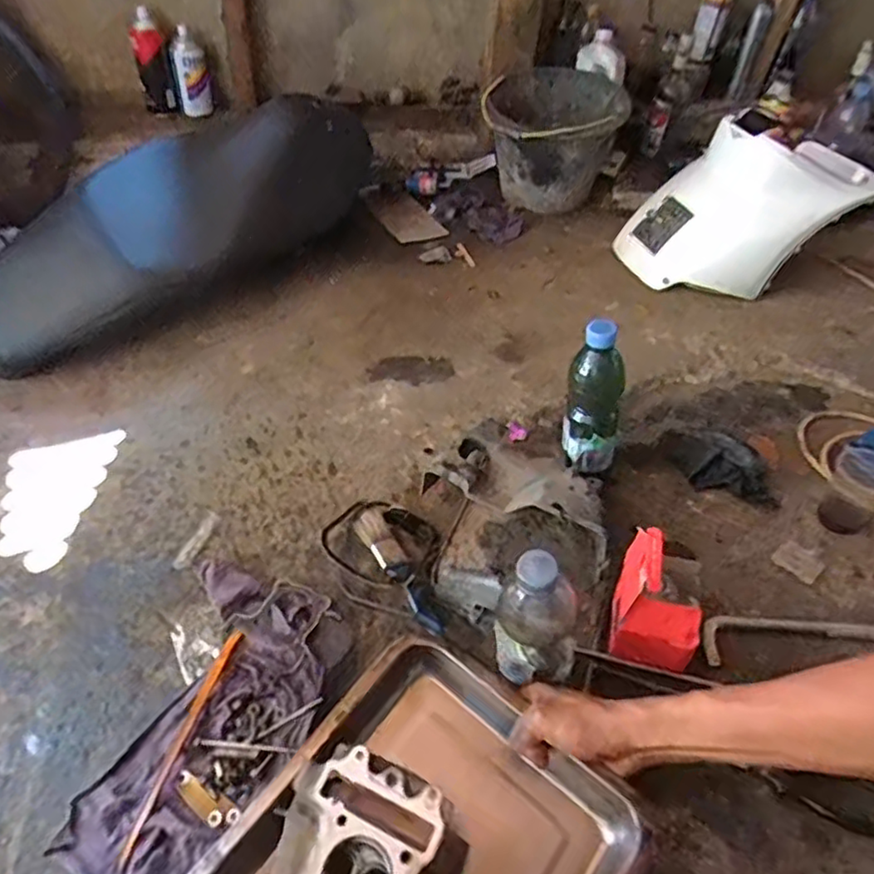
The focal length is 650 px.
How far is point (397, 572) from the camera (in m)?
0.76
